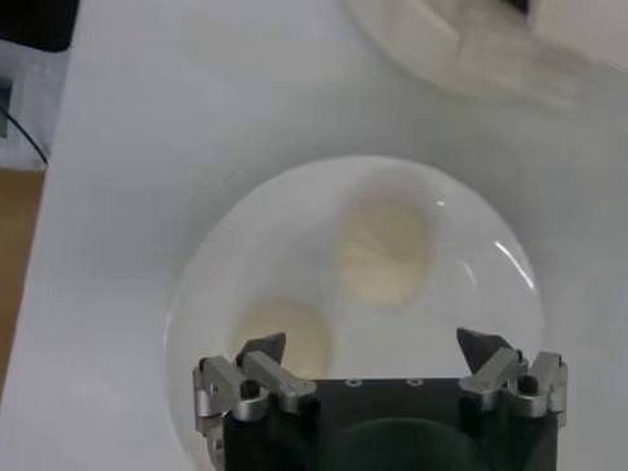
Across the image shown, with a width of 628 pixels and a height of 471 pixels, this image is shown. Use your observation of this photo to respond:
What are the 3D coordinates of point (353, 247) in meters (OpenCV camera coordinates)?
(0.034, 0.010, 0.354)

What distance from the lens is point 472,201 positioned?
1.171 ft

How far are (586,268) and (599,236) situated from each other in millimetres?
35

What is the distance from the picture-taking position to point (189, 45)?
346 mm

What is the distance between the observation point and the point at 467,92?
0.370 m

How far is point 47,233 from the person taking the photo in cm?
33.7

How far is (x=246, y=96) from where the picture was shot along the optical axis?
35.0cm

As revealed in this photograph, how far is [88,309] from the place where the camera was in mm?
340

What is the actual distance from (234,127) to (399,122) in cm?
14.0

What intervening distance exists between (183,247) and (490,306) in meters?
0.269

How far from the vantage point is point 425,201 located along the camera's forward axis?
355 mm

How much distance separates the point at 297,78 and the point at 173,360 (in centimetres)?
24.7

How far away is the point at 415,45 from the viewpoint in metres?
0.360

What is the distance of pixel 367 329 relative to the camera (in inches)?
14.13

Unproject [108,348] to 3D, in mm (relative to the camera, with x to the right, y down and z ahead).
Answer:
(-159, 88, 341)

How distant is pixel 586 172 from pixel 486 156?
0.357 feet

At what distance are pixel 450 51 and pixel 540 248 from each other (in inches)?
7.84

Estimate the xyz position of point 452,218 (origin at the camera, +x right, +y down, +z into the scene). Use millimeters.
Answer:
(121, -15, 358)
